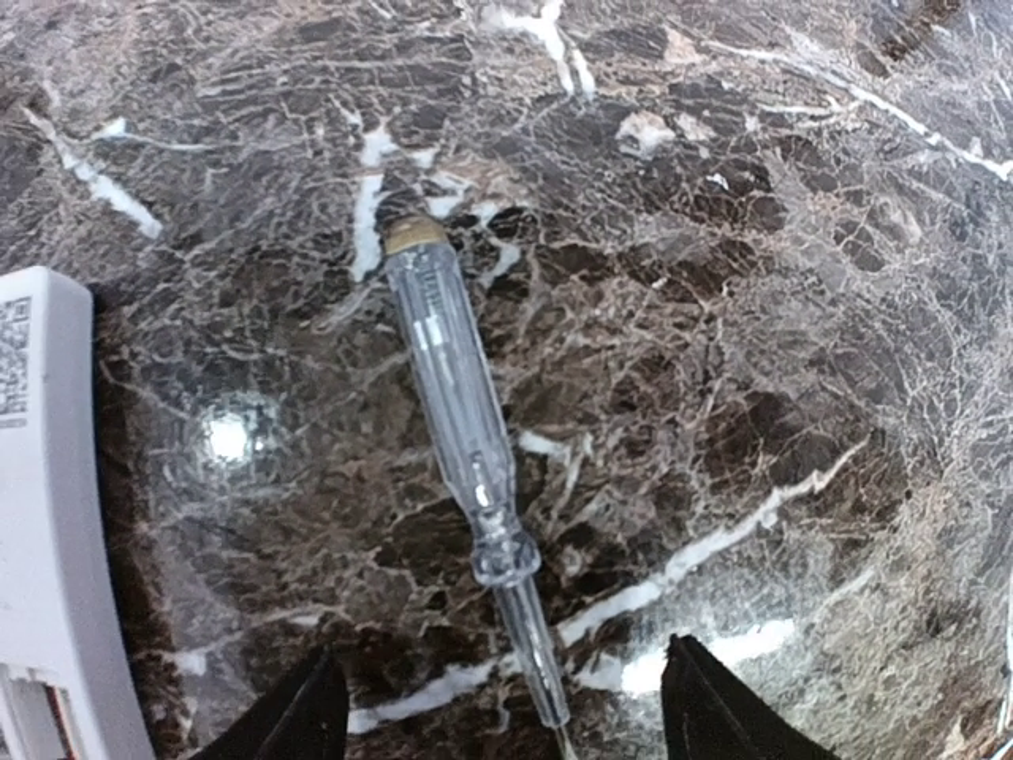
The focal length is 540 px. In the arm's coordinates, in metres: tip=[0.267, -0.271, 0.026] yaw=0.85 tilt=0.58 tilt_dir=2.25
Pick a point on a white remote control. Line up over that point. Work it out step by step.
White remote control: at (48, 523)
Going straight down, the gripper lands at: (498, 646)
Gap right in the picture ~ -0.093 m
Gap up in the picture ~ 0.025 m
Picture right, in the arm's axes = (cos(yaw), sin(yaw)) = (cos(0.85), sin(0.85)) = (0.660, 0.751)
Picture up, in the arm's axes = (-sin(yaw), cos(yaw)) = (-0.751, 0.660)
Move = gap right * picture right + gap up * picture up = -0.093 * (0.660, 0.751) + 0.025 * (-0.751, 0.660) = (-0.080, -0.053) m
Target = tip + move = (0.267, -0.271) + (-0.080, -0.053) = (0.187, -0.324) m
Length of the move = sqrt((-0.080)**2 + (-0.053)**2) = 0.096 m
Lined up already (within 0.02 m)? 0.096 >= 0.02, so no
